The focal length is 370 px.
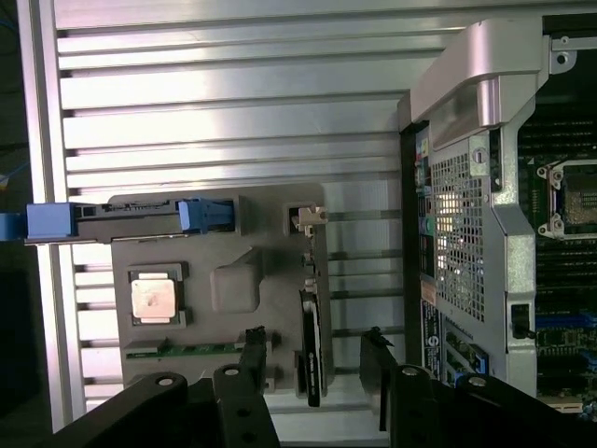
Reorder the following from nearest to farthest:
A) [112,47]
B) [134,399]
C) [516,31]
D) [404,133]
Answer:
1. [134,399]
2. [516,31]
3. [404,133]
4. [112,47]

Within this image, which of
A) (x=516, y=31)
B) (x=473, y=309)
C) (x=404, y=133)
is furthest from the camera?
(x=404, y=133)

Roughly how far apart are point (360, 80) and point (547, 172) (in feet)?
0.65

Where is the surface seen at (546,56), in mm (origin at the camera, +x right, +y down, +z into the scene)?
(137, -95, 200)

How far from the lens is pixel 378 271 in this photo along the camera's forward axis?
0.38m

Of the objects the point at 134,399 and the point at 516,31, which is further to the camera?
the point at 516,31

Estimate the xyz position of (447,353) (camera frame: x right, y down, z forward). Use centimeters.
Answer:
(14.3, 12.0, 35.0)

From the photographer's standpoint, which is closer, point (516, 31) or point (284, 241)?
point (516, 31)

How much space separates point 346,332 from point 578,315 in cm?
22.5

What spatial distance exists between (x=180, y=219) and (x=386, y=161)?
0.757 ft

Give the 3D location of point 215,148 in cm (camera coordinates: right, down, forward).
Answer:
(-8.3, -8.0, 37.2)

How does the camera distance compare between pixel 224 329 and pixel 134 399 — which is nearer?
pixel 134 399

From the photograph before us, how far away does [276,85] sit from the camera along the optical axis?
36.7cm

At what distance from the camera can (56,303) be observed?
383 millimetres

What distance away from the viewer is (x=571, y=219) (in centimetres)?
34.7

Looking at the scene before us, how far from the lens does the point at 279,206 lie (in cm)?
36.8

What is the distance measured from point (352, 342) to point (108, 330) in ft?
0.84

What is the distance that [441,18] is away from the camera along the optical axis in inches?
14.11

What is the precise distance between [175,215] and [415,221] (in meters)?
0.23

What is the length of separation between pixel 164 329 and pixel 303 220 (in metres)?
0.22

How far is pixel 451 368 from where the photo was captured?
13.39 inches

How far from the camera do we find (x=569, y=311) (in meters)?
0.35

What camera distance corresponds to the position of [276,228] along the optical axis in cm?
36.9
